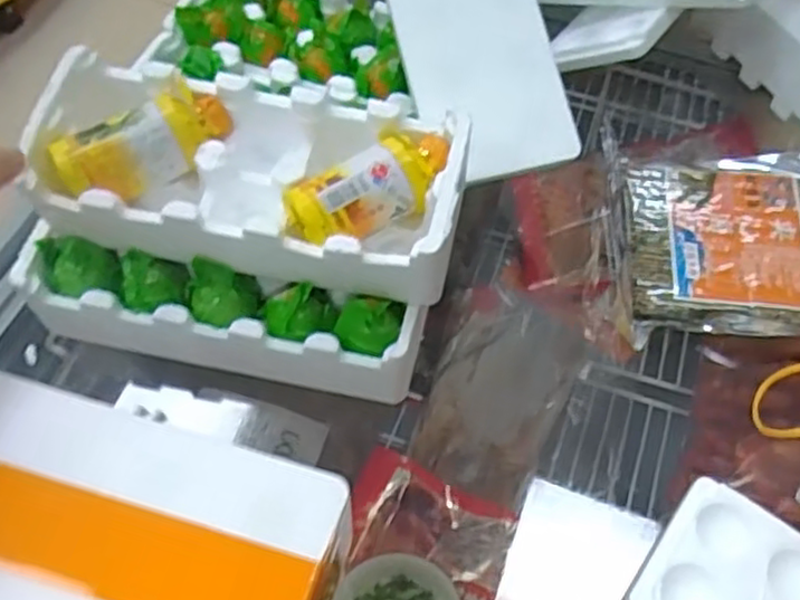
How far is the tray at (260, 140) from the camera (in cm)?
54.2
